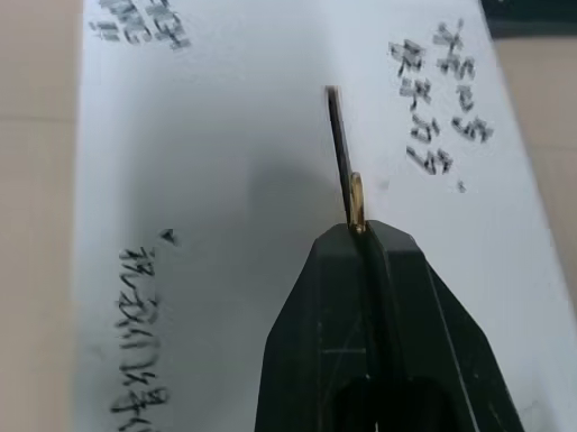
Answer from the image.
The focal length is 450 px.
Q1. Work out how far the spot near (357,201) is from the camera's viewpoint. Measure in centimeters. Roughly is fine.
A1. 11 centimeters

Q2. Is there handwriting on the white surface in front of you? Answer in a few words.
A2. Yes, there is.

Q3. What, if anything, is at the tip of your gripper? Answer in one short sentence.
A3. A thin, dark, stick-like object with a gold-coloured piece is at the gripper's tip.

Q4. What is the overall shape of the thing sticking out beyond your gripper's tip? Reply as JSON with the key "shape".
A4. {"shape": "long and thin"}

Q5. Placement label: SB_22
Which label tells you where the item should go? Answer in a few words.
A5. SB_22

